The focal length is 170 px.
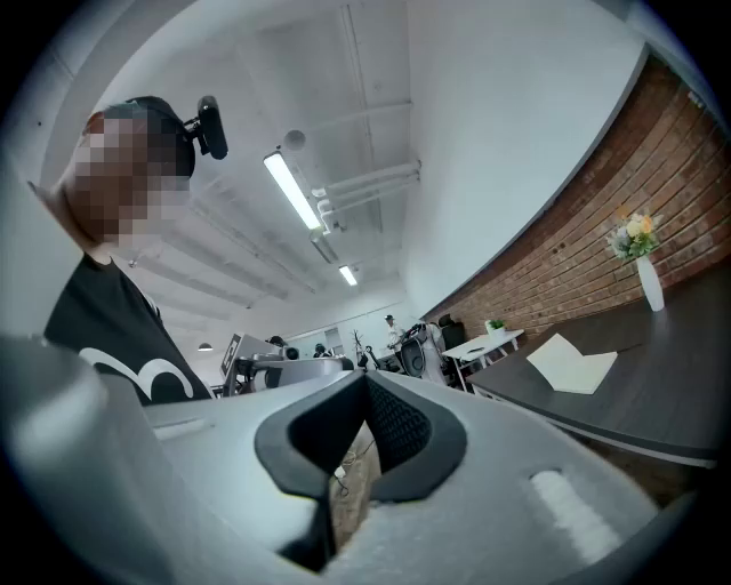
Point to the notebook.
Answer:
(573, 365)

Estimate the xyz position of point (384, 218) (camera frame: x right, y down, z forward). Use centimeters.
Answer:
(30.8, -122.9, 292.9)

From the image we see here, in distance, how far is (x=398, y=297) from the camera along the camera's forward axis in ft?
16.98

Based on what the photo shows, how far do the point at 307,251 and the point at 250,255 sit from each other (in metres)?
1.18

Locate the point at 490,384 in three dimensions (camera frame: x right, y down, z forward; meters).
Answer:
(0.569, 0.443, 0.638)

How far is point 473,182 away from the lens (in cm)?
108.1

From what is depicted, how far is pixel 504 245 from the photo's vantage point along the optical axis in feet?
3.43

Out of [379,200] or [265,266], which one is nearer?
[379,200]

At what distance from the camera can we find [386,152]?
69.71 inches

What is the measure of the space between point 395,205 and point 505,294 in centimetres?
209.3

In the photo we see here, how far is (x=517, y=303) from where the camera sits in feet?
3.94

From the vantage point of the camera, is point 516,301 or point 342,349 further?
point 342,349

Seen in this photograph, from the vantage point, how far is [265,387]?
16.2 cm

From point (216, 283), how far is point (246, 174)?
3028mm

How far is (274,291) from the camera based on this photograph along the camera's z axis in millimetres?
4530

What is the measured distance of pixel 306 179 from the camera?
6.172 feet

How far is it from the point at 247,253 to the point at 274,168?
2.21 metres

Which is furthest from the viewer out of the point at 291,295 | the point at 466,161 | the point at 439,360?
the point at 291,295
